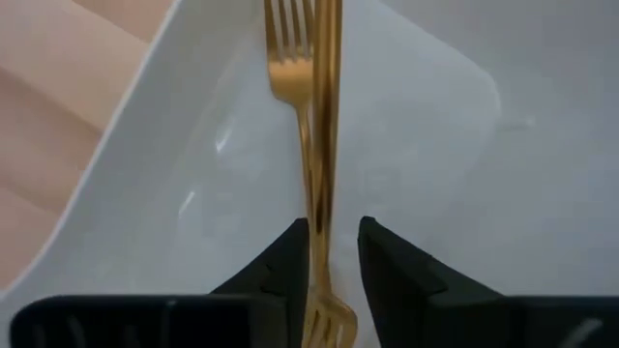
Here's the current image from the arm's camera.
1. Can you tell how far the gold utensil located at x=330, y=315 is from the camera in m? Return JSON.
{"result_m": 0.150}
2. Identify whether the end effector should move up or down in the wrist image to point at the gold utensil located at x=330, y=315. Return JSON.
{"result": "down"}
